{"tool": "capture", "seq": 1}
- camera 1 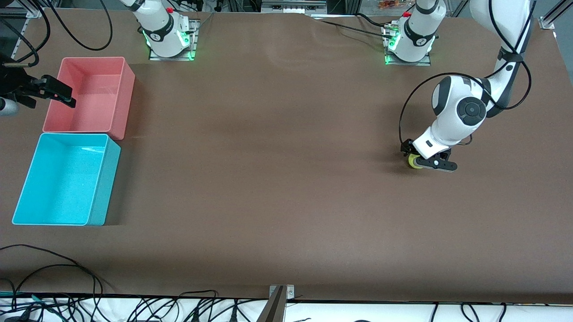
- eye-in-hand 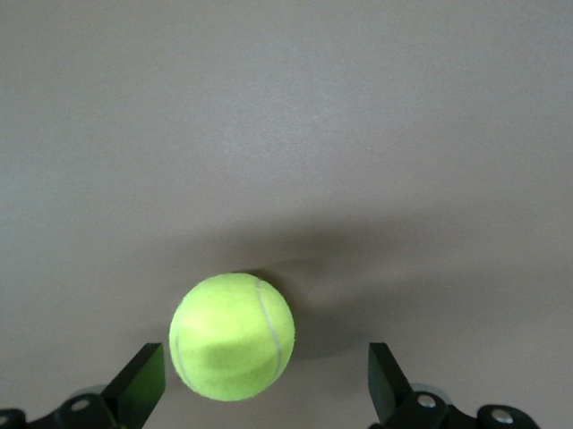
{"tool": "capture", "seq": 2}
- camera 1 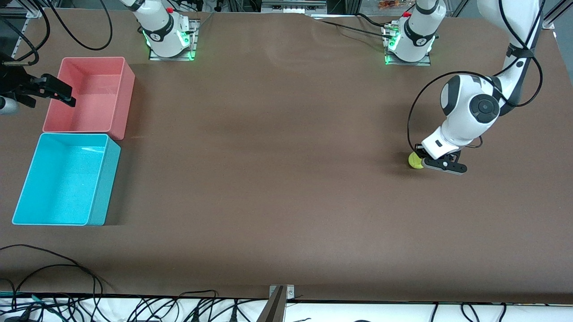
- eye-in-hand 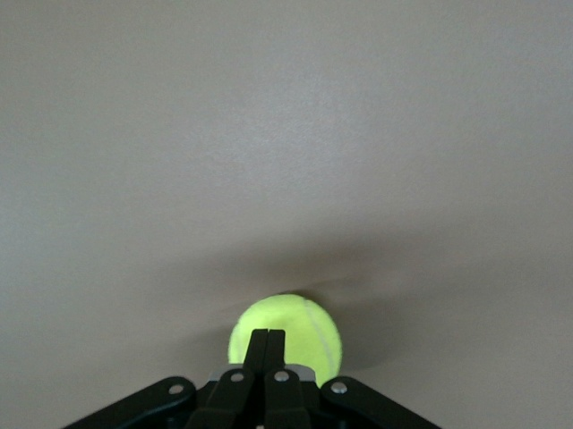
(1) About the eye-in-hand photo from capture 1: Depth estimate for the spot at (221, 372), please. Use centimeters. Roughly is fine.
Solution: About 16 centimeters.
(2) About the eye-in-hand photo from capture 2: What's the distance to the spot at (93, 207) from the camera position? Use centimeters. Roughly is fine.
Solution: Looks like 24 centimeters.
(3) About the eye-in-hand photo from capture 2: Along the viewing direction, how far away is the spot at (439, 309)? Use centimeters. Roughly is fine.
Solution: 23 centimeters, roughly.
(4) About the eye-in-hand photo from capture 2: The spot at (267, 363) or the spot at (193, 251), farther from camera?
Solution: The spot at (193, 251) is more distant.
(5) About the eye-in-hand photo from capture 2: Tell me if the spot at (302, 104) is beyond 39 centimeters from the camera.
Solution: no
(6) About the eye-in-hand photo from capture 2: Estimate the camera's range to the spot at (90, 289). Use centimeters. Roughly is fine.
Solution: Around 24 centimeters.
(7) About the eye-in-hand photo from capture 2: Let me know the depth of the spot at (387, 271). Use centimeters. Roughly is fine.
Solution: Close to 23 centimeters.
